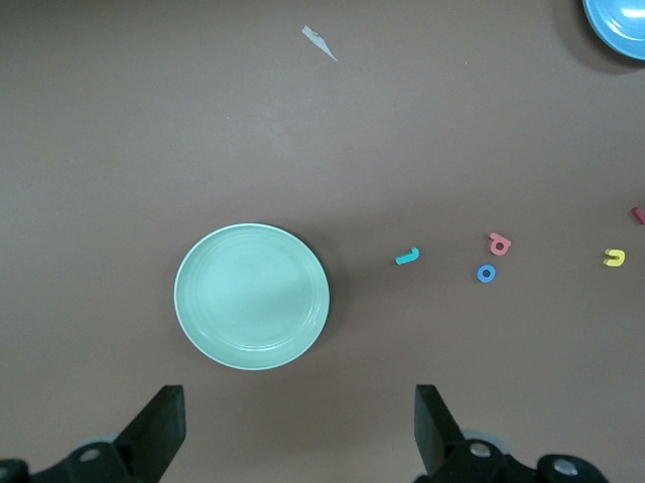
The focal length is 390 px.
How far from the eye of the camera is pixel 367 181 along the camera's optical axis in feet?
1.65

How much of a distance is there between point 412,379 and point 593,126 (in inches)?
16.47

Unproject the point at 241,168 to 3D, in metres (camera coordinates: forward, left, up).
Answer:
(0.491, 0.106, 0.097)

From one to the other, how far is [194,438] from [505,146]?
592mm

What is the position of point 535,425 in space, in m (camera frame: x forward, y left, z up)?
(0.589, -0.319, -0.273)

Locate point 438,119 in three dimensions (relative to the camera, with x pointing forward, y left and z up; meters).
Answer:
(0.492, -0.143, 0.160)

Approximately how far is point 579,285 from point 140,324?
612mm

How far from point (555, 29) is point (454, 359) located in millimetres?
450

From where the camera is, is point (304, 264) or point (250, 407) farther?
point (250, 407)

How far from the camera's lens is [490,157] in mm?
505

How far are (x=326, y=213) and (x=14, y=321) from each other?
17.22 inches

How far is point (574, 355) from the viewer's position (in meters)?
0.57

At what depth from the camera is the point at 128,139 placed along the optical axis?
476 millimetres

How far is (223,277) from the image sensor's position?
51.3 cm

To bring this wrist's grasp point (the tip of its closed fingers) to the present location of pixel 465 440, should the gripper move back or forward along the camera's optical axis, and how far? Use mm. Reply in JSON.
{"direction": "back", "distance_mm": 51}

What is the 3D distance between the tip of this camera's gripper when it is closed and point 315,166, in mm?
370

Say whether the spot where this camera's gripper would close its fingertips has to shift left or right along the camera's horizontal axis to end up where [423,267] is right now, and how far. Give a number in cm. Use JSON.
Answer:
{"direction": "right", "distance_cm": 14.3}

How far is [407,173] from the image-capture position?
0.50 metres

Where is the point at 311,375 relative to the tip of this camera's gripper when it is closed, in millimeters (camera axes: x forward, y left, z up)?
(389, 9, -122)

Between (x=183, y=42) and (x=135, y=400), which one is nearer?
(x=183, y=42)

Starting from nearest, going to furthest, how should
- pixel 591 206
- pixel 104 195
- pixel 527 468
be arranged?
1. pixel 527 468
2. pixel 104 195
3. pixel 591 206

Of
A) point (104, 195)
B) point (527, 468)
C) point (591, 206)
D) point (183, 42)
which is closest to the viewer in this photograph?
point (527, 468)

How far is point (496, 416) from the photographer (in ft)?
1.91

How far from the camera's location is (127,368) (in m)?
0.54

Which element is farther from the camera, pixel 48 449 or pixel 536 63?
pixel 48 449

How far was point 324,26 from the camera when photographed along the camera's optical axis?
462 mm

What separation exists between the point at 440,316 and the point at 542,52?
0.36m
